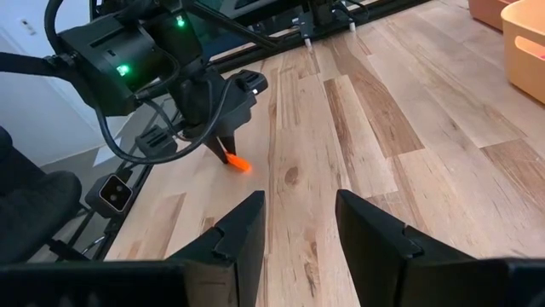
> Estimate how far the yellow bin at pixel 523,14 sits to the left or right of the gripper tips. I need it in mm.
Maybe 266mm right.
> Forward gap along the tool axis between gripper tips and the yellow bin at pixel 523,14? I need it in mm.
About 249mm, forward only.
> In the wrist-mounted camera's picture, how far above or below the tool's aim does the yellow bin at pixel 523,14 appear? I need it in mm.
You need 94mm up.
